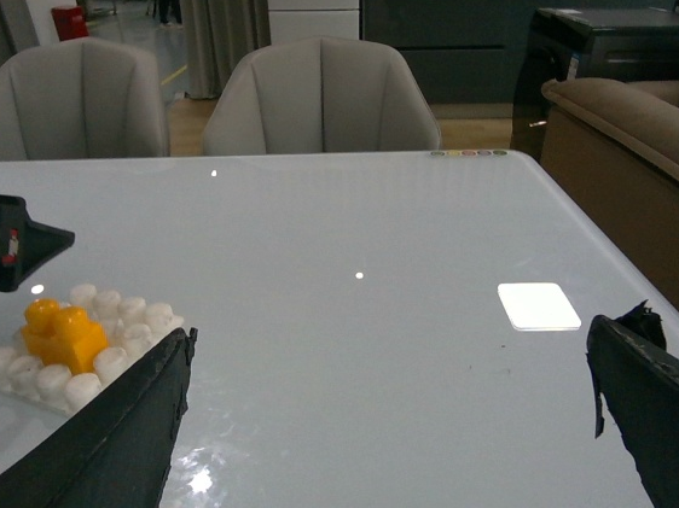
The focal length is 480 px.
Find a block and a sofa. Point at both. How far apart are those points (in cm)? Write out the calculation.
Block: pixel (62, 333), depth ≈ 39.2 cm
Sofa: pixel (632, 134), depth ≈ 119.4 cm
Gap across the image ≈ 102.5 cm
Depth gap = 119.4 − 39.2 = 80.2 cm
Distance = √(gap across the image² + depth gap²) = √(102.5² + 80.2²) = 130.1 cm
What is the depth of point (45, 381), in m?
0.39
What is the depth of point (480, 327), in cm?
48.1
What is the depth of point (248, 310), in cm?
51.1
